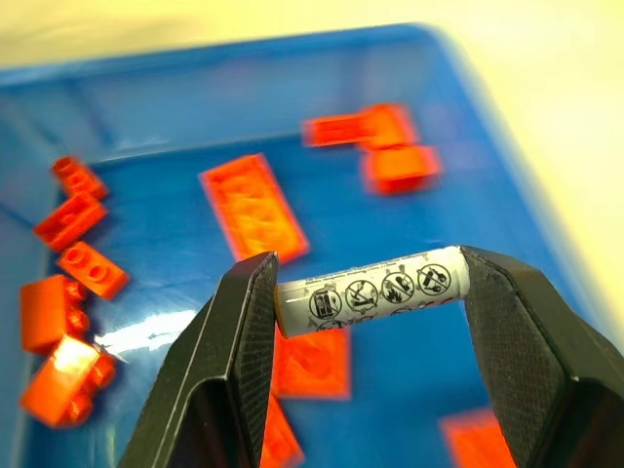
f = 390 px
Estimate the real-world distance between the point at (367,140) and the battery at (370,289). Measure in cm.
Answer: 14.8 cm.
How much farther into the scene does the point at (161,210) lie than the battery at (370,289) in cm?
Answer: 11.0 cm.
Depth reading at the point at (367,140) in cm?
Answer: 22.5 cm.
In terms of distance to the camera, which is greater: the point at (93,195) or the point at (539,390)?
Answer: The point at (93,195).
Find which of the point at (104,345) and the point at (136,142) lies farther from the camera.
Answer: The point at (136,142).
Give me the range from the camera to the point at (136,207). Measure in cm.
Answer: 20.6 cm.
